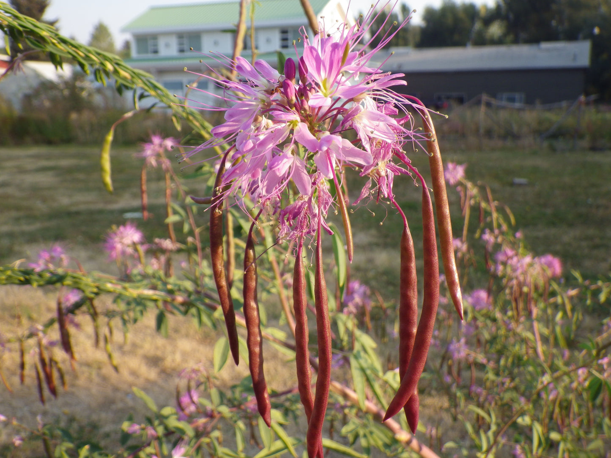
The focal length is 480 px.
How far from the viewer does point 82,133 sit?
1384 cm

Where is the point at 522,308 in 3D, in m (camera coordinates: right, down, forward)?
(0.88, 0.32, 1.95)

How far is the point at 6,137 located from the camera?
13.4 meters

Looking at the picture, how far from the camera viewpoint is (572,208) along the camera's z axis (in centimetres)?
577

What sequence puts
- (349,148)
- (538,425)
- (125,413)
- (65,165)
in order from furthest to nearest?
1. (65,165)
2. (125,413)
3. (538,425)
4. (349,148)

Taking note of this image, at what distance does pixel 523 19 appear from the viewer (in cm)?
2845

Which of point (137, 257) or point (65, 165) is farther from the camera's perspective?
point (65, 165)

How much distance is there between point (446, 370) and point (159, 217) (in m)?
4.27

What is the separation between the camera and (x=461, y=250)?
2129mm

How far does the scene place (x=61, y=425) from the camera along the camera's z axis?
2.15m

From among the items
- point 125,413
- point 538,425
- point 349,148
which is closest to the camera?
point 349,148

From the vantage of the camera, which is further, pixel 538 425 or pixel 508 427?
pixel 508 427

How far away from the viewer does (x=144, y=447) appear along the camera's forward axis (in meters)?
1.23

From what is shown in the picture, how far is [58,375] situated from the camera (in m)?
2.57

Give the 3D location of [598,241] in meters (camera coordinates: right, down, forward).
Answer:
(2.77, 0.12, 4.54)

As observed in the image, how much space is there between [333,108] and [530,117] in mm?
12196

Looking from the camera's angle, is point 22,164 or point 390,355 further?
point 22,164

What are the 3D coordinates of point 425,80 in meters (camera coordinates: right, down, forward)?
(4.77, -5.92, 19.09)

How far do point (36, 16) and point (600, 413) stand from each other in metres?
31.7

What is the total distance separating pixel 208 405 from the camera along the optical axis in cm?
134

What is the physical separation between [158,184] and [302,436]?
6787 millimetres

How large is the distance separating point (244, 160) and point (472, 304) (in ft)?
5.97

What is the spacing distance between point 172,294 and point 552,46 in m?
21.9
